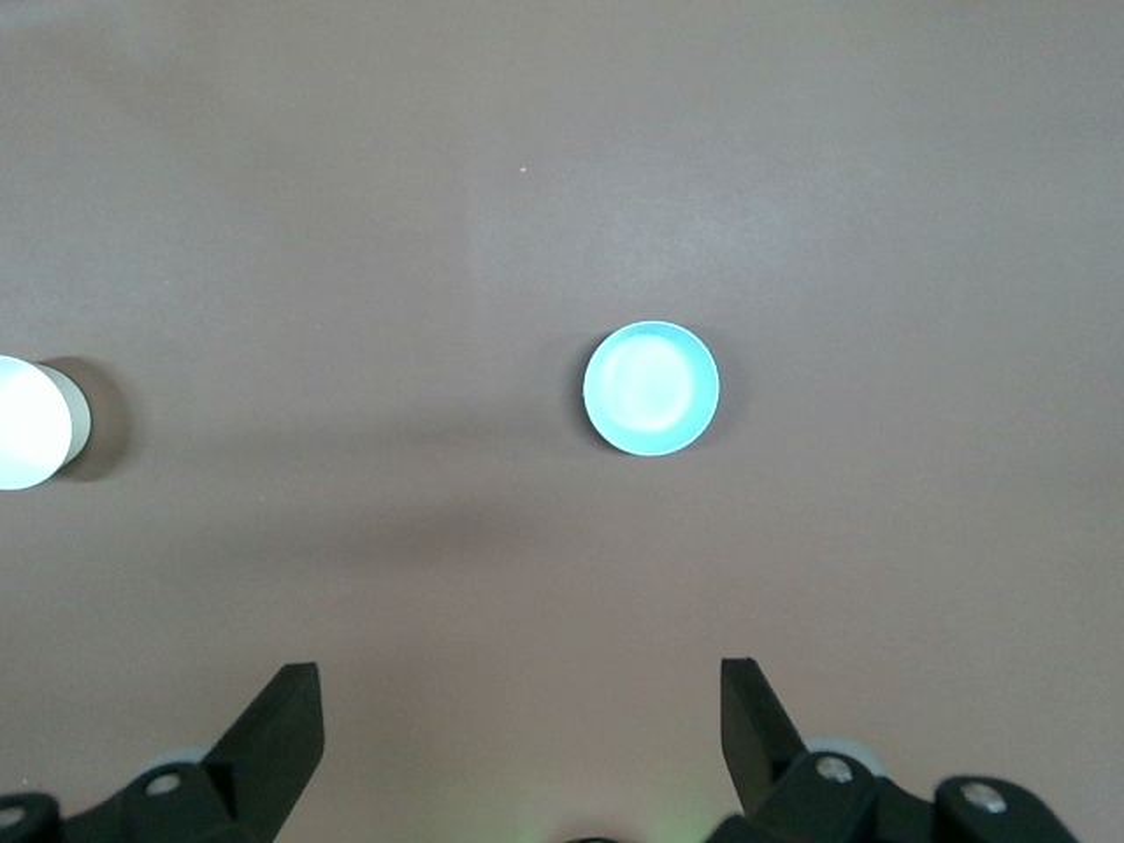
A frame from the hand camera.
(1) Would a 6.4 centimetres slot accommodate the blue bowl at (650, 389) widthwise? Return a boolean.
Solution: False
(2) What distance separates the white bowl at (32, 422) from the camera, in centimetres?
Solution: In camera coordinates, the white bowl at (32, 422) has a depth of 61.6 centimetres.
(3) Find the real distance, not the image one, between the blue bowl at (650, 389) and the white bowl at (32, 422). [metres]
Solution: The 3D distance between the blue bowl at (650, 389) and the white bowl at (32, 422) comes to 0.567 metres.
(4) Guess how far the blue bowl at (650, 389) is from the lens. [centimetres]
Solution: The depth of the blue bowl at (650, 389) is 62.7 centimetres.
